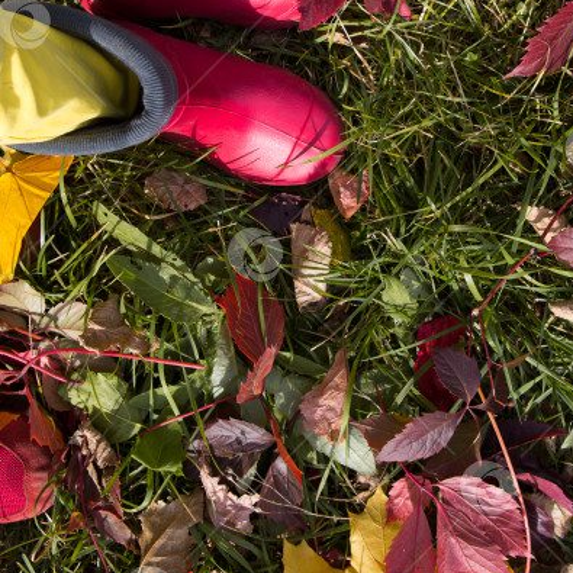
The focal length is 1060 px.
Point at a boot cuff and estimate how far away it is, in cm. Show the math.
Position in the image: (128, 57)
Edges: (92, 15), (128, 147)
Size in pixels = sqrt((128 - 92)**2 + (147 - 15)**2) = 137 px
True size ~ 10.0 cm
Distance = focal length * true size / size in pixels = 1060 * 10.0 / 137 = 77.4 cm
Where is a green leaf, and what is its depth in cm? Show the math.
Position in the image: (163, 287)
Edges: (109, 258), (213, 314)
Size in pixels = sqrt((213 - 109)**2 + (314 - 258)**2) = 118 px
True size ~ 9.8 cm
Distance = focal length * true size / size in pixels = 1060 * 9.8 / 118 = 88.0 cm
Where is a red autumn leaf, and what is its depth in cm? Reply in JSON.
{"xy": [476, 544], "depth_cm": 78.2}
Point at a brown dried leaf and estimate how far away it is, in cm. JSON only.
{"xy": [168, 540], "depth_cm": 88.6}
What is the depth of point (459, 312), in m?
0.880
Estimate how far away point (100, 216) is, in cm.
91.1
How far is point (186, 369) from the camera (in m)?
0.906
